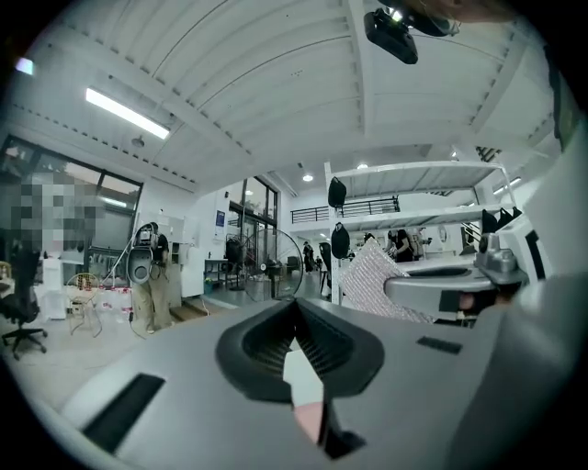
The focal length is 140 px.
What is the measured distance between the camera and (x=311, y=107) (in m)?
1.356

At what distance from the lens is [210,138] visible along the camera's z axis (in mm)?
1497

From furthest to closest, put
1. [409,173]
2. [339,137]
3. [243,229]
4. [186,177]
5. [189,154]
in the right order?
[243,229], [186,177], [189,154], [339,137], [409,173]

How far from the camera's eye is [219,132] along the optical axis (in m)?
1.565

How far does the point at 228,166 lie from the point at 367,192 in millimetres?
2537

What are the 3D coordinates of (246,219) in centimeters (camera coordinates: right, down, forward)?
(-175.9, -43.7, 509.4)

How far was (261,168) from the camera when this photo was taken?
2272 millimetres

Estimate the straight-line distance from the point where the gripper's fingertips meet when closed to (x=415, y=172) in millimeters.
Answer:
1500

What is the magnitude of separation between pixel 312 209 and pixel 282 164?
502.0 cm

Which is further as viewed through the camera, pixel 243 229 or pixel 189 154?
pixel 243 229

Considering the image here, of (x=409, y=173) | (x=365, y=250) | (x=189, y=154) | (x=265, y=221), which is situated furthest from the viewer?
(x=265, y=221)

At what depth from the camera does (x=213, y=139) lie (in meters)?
1.522

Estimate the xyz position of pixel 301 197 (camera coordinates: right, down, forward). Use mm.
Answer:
(461, -1781, 7204)

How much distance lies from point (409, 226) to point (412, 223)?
81mm

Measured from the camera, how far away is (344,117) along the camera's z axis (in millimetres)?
1457

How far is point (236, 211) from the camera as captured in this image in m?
4.723

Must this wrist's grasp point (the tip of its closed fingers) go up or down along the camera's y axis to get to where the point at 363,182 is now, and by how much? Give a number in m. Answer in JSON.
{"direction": "up", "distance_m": 0.549}

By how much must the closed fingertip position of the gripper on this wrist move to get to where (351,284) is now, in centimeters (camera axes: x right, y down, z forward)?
(6.9, 1.6, 5.8)

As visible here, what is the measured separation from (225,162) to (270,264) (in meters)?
2.236

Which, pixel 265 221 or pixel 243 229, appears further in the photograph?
pixel 265 221

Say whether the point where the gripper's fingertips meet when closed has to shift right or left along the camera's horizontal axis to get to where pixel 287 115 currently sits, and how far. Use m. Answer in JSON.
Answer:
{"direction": "left", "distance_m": 0.084}

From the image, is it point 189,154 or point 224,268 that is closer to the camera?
point 189,154

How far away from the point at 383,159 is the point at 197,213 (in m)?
5.723

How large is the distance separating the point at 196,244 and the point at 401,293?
3.693 m

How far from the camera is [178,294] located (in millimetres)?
2100

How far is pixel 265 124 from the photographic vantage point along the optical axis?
1.602 m

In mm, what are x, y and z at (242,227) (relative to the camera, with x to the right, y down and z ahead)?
(-1831, -149, 4805)
